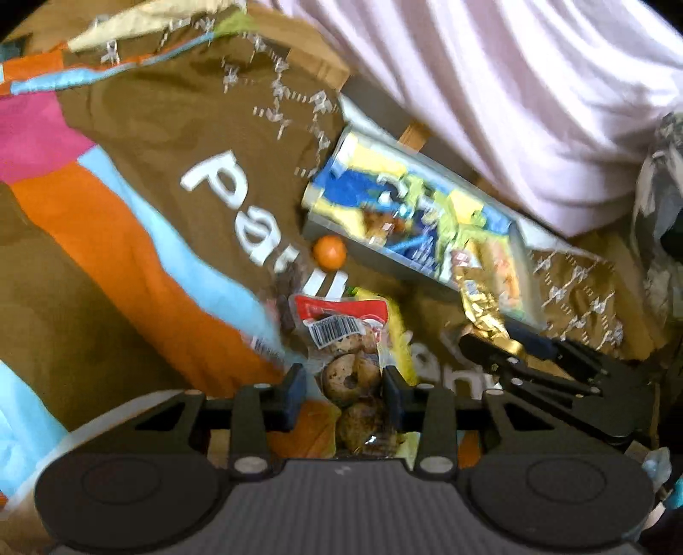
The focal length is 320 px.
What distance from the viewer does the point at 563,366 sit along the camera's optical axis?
0.206 m

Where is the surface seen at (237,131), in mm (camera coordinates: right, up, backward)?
(-108, 166, -275)

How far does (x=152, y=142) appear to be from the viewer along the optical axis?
0.660 feet

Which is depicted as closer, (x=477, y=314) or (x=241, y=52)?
(x=477, y=314)

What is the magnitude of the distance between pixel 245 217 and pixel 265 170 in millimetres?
69

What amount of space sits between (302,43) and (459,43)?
0.265 m

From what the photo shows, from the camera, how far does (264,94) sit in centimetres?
33.9

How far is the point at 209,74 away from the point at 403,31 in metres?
0.322

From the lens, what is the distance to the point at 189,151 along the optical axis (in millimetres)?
220

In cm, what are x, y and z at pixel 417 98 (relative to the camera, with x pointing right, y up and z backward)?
(12.2, 33.4, -44.9)

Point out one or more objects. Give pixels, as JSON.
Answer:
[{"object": "clear cookie packet", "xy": [348, 342]}]

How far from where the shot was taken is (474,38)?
1.245ft

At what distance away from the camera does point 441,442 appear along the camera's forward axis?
0.067 metres

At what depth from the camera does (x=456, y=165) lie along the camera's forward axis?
0.566 metres

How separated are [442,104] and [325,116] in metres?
0.210

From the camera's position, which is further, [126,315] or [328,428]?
[328,428]

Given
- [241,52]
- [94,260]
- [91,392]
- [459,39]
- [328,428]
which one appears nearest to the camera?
[91,392]

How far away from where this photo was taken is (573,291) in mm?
487
